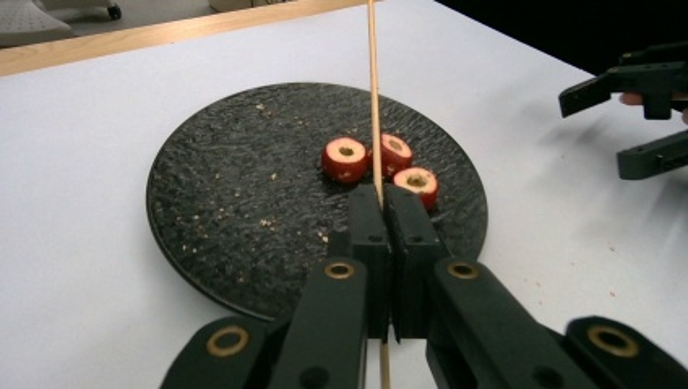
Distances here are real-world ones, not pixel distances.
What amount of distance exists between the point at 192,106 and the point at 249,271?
178 mm

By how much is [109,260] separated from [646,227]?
0.36 meters

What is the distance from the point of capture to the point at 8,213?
20.2 centimetres

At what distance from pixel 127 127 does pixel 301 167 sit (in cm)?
14.0

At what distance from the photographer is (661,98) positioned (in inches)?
10.71

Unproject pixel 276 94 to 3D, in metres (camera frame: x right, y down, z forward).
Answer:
(-0.054, -0.080, 0.283)

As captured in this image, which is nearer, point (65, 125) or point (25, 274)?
point (25, 274)

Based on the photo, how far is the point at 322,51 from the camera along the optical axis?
0.39 m

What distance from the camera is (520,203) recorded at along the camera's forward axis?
26.1 centimetres

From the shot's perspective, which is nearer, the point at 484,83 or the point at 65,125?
the point at 65,125

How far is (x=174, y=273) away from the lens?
19.1cm

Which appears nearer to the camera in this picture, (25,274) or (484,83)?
(25,274)

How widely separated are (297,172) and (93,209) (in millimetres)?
126

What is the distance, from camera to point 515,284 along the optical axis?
21.2cm

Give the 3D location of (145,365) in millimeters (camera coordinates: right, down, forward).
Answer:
(-90, 78, 159)

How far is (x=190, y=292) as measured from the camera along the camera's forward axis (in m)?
0.18

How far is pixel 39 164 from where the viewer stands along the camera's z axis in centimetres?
22.9
